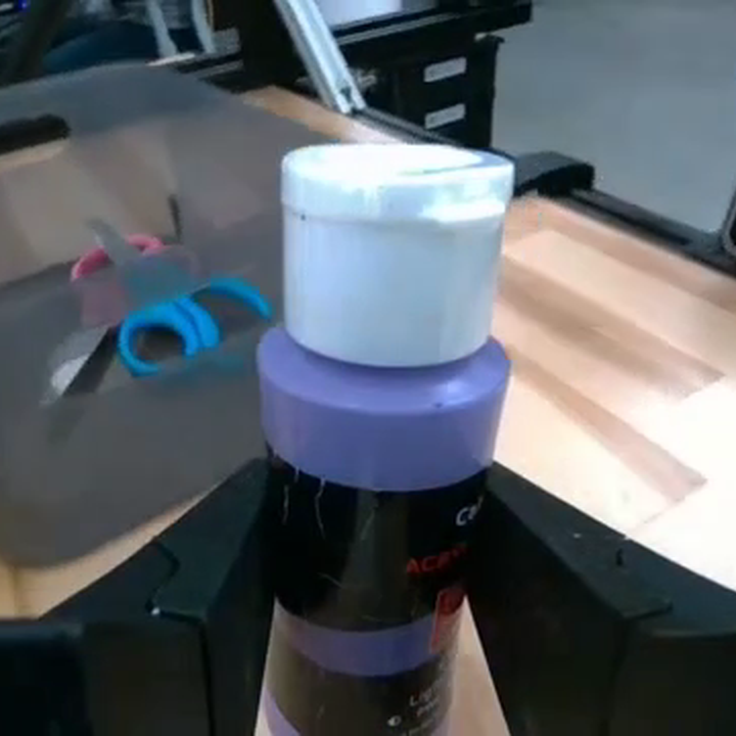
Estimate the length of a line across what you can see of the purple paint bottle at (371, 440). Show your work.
Physical size ≈ 2.9 cm
Edge pixels: (267, 438), (493, 443)
Size in pixels = √((493 − 267)² + (443 − 438)²) = 226 px
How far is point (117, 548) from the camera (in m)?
0.183
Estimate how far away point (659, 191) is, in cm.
200.8
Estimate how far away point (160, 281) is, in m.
0.145
